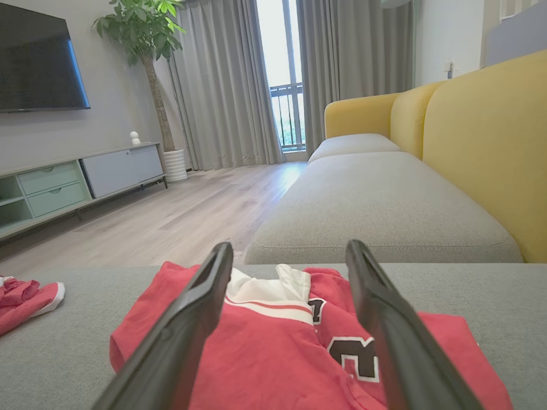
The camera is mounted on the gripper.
**Question:** So how far away from us is the jersey at x=273, y=353 in this picture?
**Answer:** 21.4 centimeters

**Question:** distance from camera to the spot at x=103, y=226?
**Answer:** 205.9 centimeters

**Question:** How do the spot at x=265, y=366 and the spot at x=370, y=69 compare, which is closer to the camera?
**Answer:** The spot at x=265, y=366

**Question:** Please tell me the depth of the spot at x=342, y=324 as seen from the camera.
**Answer:** 21.9 centimeters

**Question:** Of the spot at x=465, y=27 and the spot at x=299, y=53, which one is farther from the camera?
**Answer:** The spot at x=299, y=53

